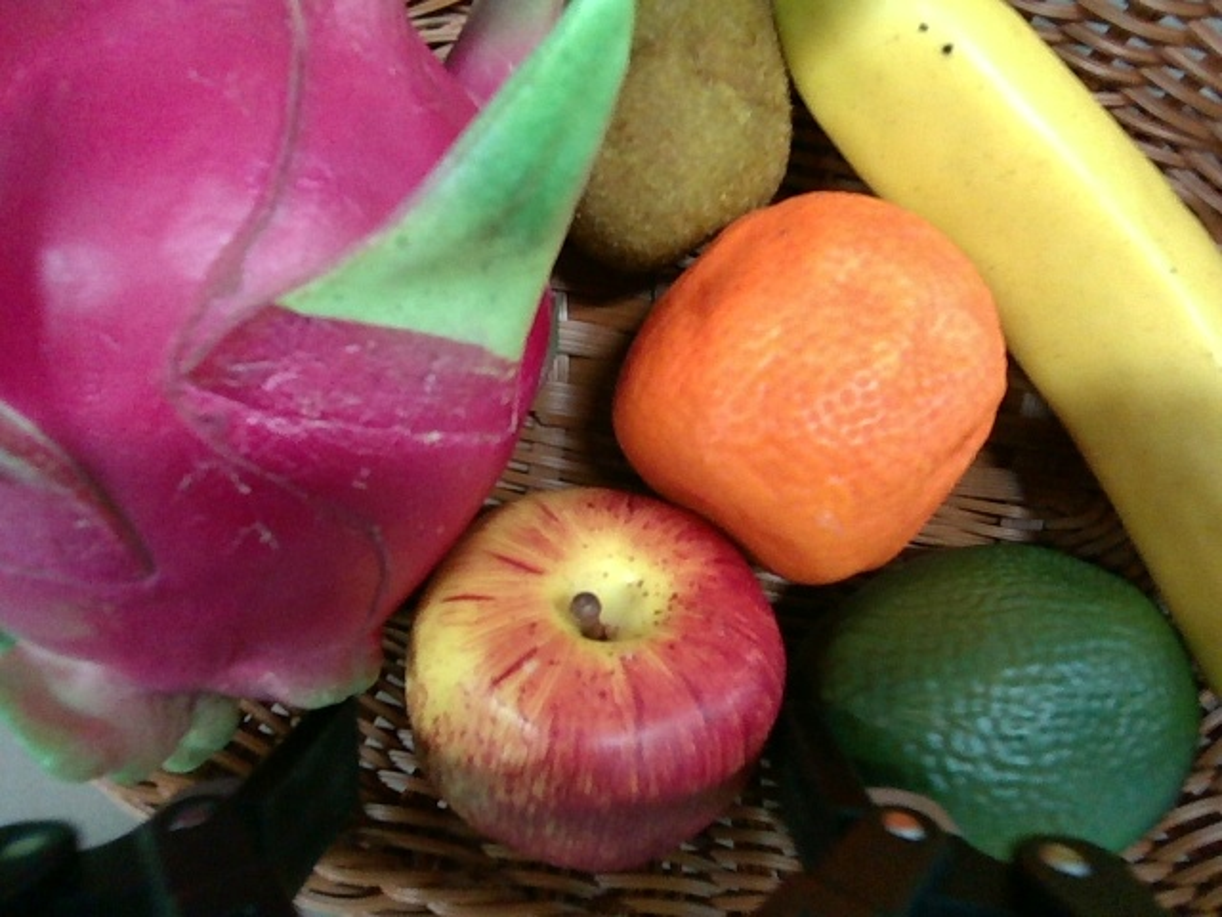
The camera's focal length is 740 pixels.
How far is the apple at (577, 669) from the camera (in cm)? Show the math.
Real size ≈ 6.5 cm
Endpoints: (425, 593), (756, 759)
Size in pixels = sqrt((756 - 425)^2 + (759 - 593)^2) = 370 px
Depth = focal length * real size / size in pixels = 740 * 6.5 / 370 = 13.0 cm
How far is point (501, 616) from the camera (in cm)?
12.6
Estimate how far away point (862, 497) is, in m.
0.121
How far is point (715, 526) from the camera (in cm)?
14.7
